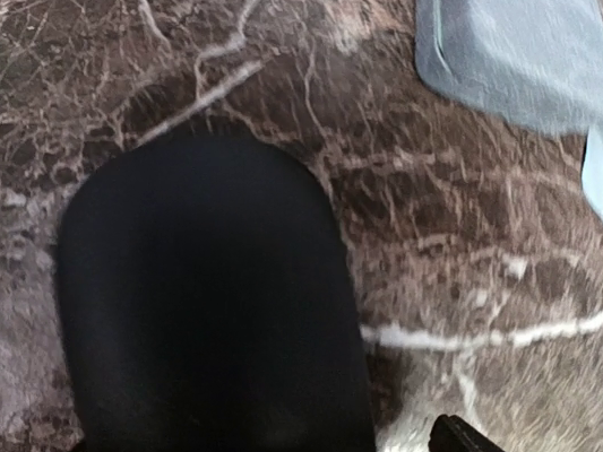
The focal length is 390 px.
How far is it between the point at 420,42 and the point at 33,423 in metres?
0.17

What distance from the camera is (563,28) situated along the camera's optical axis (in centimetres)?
9.4

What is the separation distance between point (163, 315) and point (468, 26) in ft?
0.34

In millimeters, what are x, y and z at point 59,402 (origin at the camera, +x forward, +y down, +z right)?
(87, 50, -68)

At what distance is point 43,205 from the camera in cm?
9.2

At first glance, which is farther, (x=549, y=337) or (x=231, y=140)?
(x=549, y=337)

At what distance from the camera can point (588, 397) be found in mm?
125

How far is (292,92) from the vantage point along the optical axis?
0.358 ft

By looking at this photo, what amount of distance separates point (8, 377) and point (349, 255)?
0.351 ft

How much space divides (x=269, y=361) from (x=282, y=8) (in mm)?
104

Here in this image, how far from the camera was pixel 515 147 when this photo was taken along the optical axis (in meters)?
0.12

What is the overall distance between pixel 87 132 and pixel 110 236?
0.116 feet

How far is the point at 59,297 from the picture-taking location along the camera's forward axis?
0.09 meters

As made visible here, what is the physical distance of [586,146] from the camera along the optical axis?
13.3 cm

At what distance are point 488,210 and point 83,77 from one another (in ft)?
0.44

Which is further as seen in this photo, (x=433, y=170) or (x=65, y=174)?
(x=433, y=170)

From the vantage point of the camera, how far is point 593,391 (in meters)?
0.13

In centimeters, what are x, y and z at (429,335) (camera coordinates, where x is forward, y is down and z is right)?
(11.1, 3.3, 3.9)

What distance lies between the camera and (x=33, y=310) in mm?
88

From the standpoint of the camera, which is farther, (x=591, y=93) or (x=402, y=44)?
(x=402, y=44)

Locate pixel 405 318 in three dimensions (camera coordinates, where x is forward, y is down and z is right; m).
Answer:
(0.110, 0.027, 0.031)
